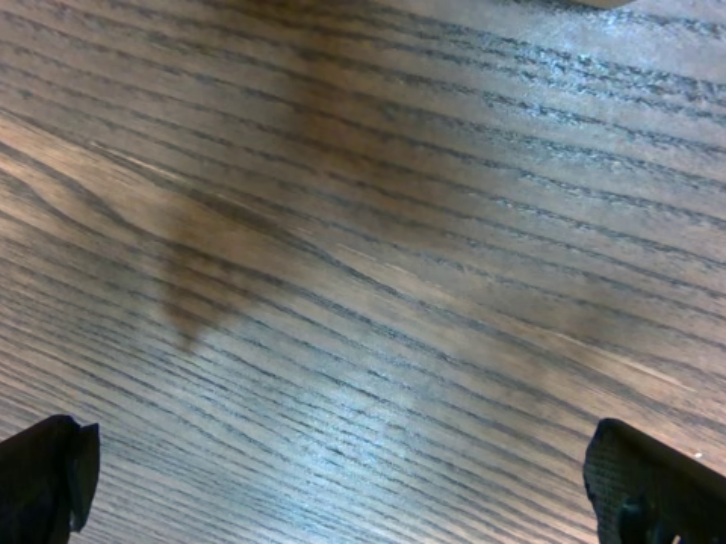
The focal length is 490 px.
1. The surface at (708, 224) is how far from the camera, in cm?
10.3 centimeters.
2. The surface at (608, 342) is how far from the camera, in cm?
11.3 centimeters.
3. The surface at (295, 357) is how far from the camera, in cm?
11.7 centimeters.
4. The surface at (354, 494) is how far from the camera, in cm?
13.0 centimeters.
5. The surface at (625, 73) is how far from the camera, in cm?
9.4 centimeters.
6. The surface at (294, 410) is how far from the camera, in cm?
12.2 centimeters.
